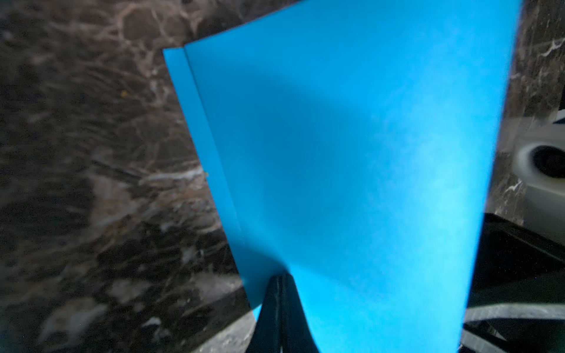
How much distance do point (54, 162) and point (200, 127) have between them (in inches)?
1.51

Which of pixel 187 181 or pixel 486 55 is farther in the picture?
pixel 187 181

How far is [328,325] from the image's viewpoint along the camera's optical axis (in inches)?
3.81

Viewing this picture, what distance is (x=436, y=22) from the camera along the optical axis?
4.8cm

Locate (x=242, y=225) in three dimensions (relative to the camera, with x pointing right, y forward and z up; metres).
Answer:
(-0.014, 0.082, -0.021)

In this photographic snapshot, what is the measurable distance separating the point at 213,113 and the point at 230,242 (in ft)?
0.16

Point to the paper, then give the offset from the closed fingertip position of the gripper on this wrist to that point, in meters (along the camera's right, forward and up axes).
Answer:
(366, 153), offset (0.027, -0.035, 0.056)

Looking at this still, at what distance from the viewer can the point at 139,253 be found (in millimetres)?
66

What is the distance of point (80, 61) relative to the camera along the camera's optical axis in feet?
0.17

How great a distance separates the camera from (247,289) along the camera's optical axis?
0.09 metres

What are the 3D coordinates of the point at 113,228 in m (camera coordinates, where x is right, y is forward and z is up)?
(-0.051, 0.062, -0.017)

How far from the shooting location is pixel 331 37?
53 millimetres

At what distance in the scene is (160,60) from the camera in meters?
0.06

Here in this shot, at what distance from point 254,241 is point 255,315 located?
0.123ft

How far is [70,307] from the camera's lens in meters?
0.06

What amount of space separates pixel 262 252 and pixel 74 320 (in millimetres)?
62

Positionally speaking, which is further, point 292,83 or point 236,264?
point 236,264
